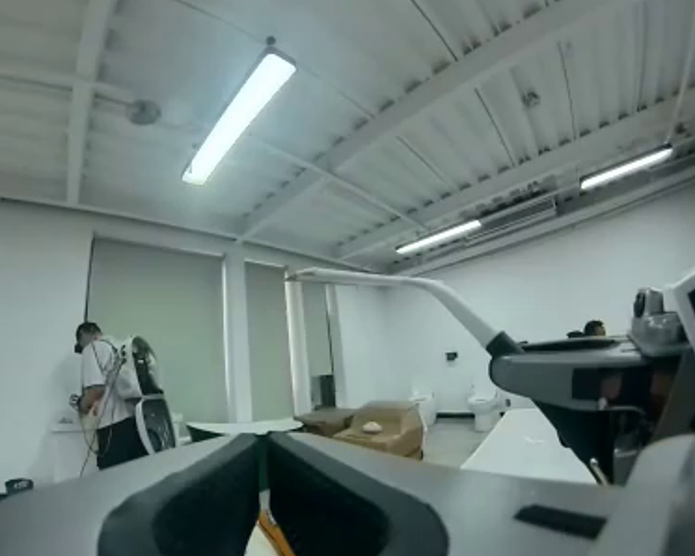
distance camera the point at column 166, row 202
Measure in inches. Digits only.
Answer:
94.8
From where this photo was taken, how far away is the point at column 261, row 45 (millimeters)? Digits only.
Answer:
1280
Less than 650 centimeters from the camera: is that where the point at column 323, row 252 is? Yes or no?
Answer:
Yes
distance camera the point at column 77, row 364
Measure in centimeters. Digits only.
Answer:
159.5
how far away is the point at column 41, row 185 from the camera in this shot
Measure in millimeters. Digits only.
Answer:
1457
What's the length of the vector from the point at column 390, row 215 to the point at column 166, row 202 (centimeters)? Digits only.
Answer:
265.5
